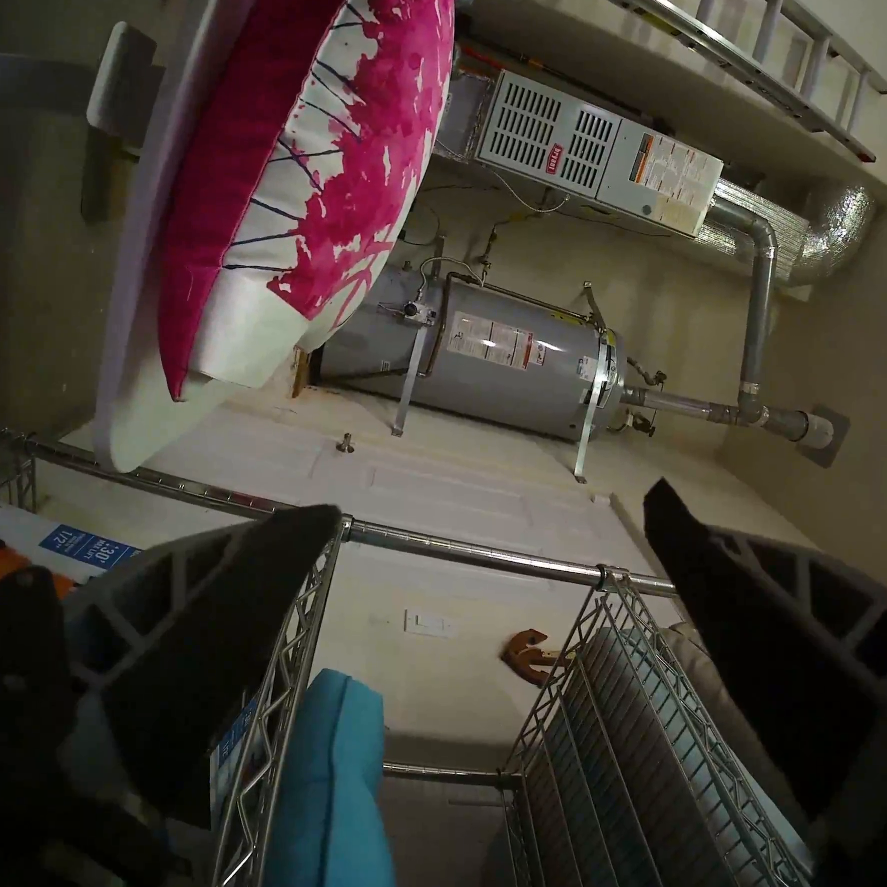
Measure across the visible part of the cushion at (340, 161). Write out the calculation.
Real size ≈ 17.0 cm
Edges: (206, 104), (414, 192)
Size in pixels = √((414 − 206)² + (192 − 104)²) = 226 px
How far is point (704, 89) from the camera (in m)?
1.898
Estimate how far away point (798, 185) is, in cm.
253.1
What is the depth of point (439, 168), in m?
2.195
